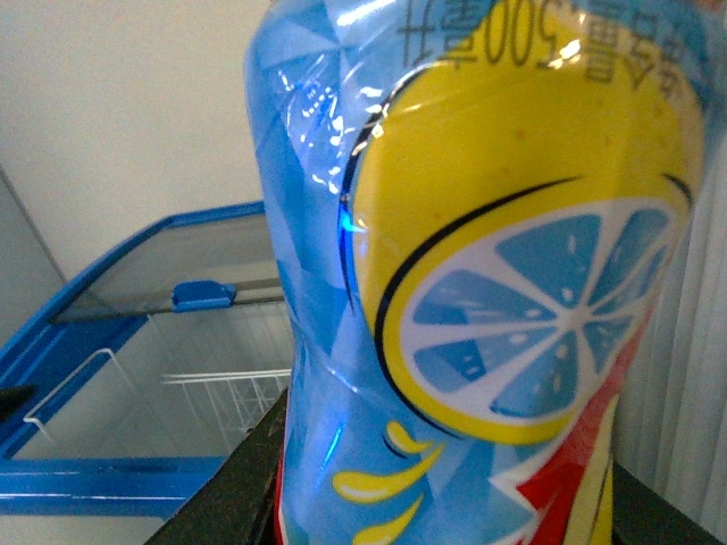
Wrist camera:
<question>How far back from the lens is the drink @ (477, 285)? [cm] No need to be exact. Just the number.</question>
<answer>6</answer>
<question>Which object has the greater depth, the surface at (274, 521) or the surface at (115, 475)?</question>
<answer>surface at (115, 475)</answer>
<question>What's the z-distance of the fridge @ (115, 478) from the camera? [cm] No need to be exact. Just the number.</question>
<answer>41</answer>
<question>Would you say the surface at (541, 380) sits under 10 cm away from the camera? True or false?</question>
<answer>True</answer>
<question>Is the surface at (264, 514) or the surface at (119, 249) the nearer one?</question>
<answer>surface at (264, 514)</answer>
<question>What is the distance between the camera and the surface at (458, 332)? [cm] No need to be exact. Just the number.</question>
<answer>6</answer>
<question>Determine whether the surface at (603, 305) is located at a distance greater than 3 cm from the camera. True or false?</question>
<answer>True</answer>
